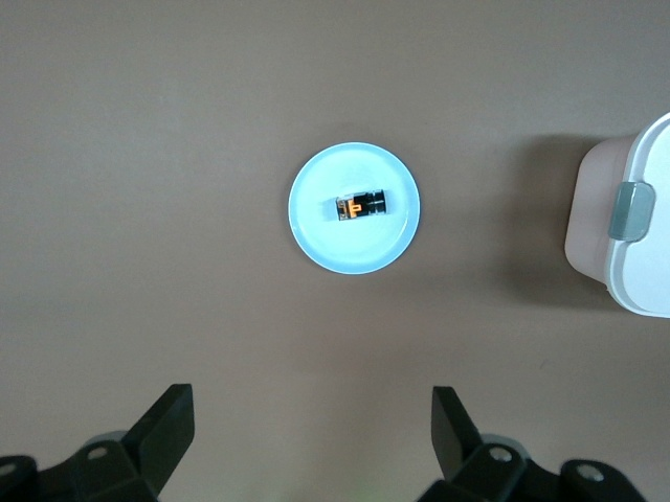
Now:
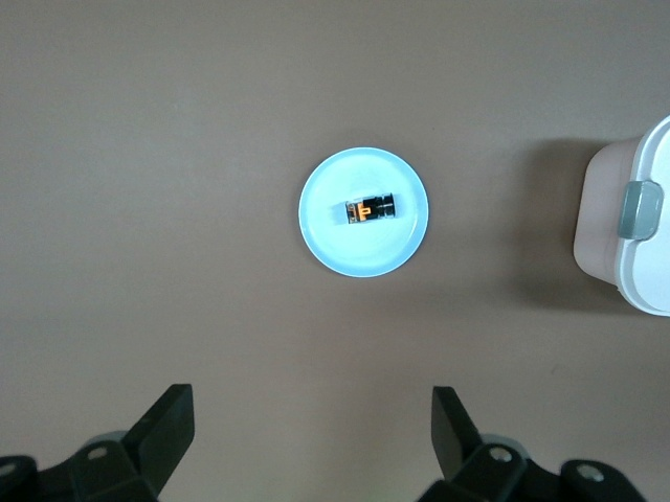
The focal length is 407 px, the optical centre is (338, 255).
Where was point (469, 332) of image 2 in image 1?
[459, 328]
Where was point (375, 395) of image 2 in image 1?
[365, 390]
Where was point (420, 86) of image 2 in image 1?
[413, 79]
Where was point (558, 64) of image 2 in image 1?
[554, 57]
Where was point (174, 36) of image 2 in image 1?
[158, 24]
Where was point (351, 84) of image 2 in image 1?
[342, 76]
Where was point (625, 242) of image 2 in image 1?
[616, 243]
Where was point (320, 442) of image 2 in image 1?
[311, 436]
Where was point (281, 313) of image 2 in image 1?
[271, 309]
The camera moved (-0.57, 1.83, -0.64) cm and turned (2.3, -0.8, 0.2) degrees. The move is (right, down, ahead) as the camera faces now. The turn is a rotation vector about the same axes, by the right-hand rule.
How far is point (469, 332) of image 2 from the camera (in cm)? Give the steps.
In image 1: (459, 328)
Lens distortion: small
Corrected for the turn = (459, 328) rotated by (-2.3, 0.8, -0.2) degrees = (467, 345)
Parallax in y = 345 - 332 = 13 px
Pixels from centre = 345 - 255 = 90 px
Depth = (focal length × move down - pixels from centre × move ahead) / parallax = (407 × 1.83 - 90 × (-0.64)) / 13 = (744.81 - (-57.6)) / 13 = 802.41 / 13 = 61.7 cm
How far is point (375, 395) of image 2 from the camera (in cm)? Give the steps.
In image 1: (365, 390)
Lens distortion: small
Corrected for the turn = (365, 390) rotated by (-2.3, 0.8, -0.2) degrees = (372, 408)
Parallax in y = 408 - 395 = 13 px
Pixels from centre = 408 - 255 = 153 px
Depth = (focal length × move down - pixels from centre × move ahead) / parallax = (407 × 1.83 - 153 × (-0.64)) / 13 = (744.81 - (-97.92)) / 13 = 842.73 / 13 = 64.8 cm
